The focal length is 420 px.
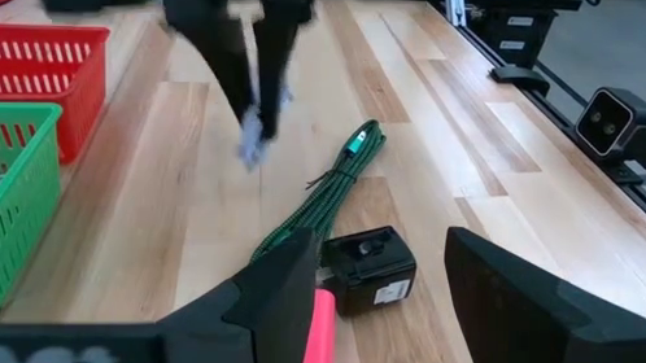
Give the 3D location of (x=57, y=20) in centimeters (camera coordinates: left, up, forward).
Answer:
(29.5, 18.0, 47.8)

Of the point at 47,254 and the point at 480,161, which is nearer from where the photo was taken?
the point at 47,254

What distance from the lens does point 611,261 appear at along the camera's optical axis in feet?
0.843

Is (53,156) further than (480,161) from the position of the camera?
No

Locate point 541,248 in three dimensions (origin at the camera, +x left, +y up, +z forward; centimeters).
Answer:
(-14.0, -4.3, 26.2)

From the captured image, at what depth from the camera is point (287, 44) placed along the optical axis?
0.718ft

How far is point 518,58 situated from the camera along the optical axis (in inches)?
27.22

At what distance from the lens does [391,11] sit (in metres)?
0.609

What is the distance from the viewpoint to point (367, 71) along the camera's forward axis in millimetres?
440

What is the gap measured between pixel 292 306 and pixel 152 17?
525 mm

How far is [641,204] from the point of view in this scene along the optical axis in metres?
0.301

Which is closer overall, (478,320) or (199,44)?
(478,320)

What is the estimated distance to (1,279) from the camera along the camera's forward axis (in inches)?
7.94

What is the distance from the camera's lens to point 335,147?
330 millimetres

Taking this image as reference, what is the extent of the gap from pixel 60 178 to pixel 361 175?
199 mm

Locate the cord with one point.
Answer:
[335,187]

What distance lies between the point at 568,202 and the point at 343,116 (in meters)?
0.192

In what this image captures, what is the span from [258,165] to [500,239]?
17.2 centimetres
